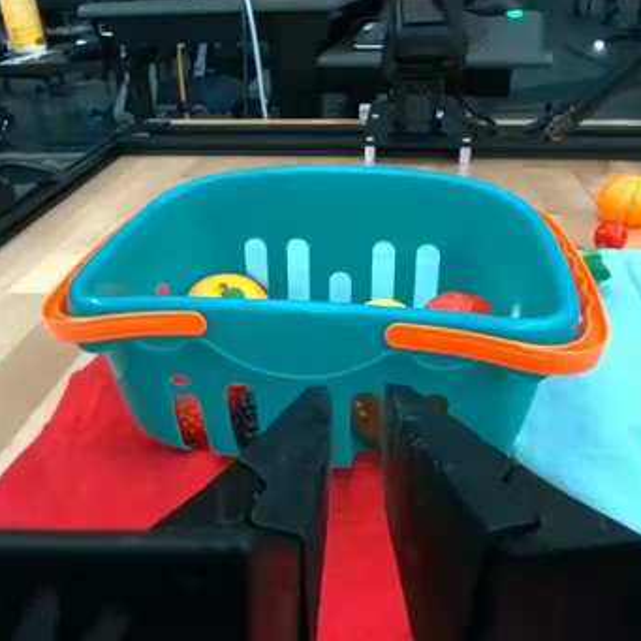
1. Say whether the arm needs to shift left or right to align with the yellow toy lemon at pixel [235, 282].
left
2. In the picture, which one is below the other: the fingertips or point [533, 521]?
point [533, 521]
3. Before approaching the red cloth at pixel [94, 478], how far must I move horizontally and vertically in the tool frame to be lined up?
left 110 mm, then down 120 mm
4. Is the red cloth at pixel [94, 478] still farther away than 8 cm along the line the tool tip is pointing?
yep
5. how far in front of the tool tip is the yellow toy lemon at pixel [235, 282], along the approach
244 mm
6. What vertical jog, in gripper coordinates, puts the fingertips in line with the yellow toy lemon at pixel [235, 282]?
down 52 mm
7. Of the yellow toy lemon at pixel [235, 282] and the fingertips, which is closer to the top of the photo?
the yellow toy lemon at pixel [235, 282]
